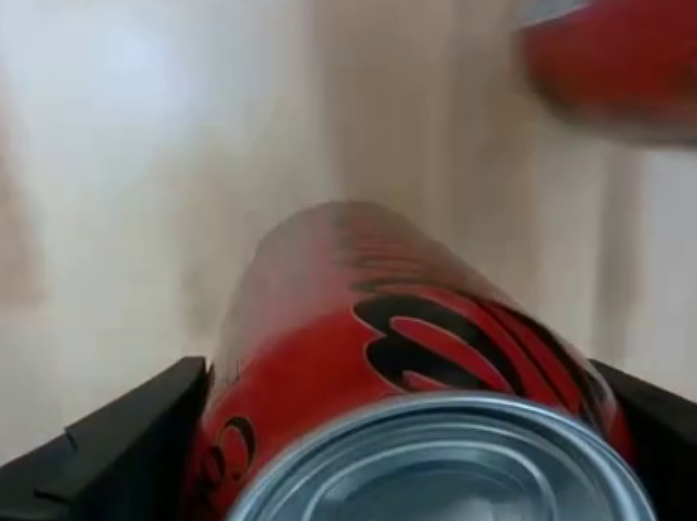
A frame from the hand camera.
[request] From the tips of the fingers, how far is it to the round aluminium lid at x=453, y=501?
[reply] About 3.2cm
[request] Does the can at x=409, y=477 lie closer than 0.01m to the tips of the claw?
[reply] No
